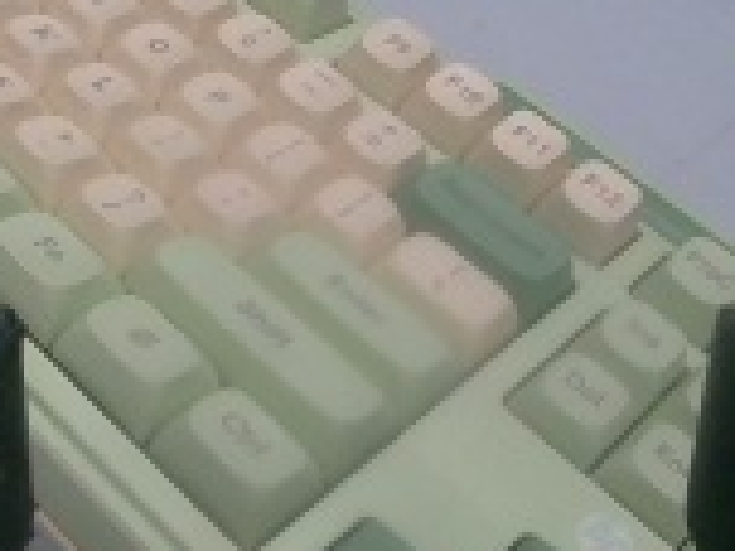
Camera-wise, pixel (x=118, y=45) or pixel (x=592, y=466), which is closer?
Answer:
Pixel (x=592, y=466).
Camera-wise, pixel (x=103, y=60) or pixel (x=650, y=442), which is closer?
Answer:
Pixel (x=650, y=442).
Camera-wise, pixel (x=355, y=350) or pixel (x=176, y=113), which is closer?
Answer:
Pixel (x=355, y=350).
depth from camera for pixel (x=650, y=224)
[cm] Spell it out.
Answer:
Twenty-four centimetres.
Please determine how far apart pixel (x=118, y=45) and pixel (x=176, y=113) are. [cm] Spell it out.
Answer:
Two centimetres.
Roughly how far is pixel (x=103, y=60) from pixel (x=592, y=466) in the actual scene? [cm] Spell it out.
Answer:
Thirteen centimetres.
